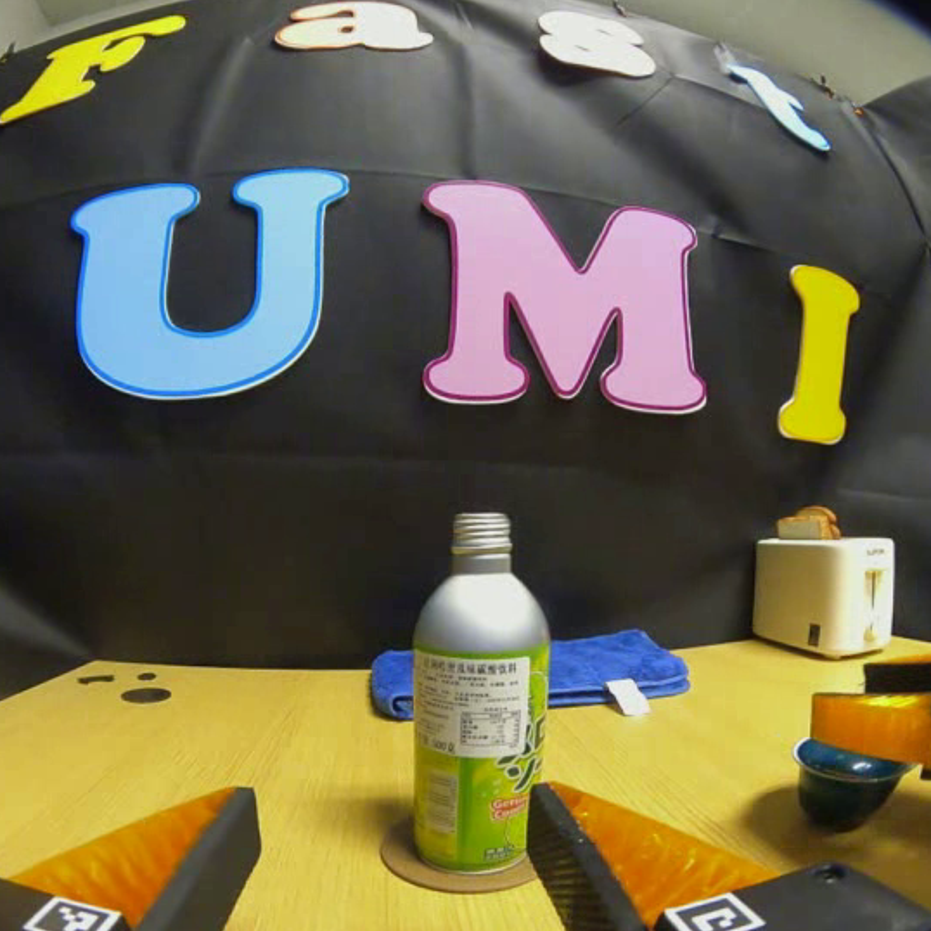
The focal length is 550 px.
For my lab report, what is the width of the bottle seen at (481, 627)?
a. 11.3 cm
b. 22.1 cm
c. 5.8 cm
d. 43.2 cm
c
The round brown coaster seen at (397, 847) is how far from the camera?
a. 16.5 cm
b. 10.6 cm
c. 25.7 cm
c
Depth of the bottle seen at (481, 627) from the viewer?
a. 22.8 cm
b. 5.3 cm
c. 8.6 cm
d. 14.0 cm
a
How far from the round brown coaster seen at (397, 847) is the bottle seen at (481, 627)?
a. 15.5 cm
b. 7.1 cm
a
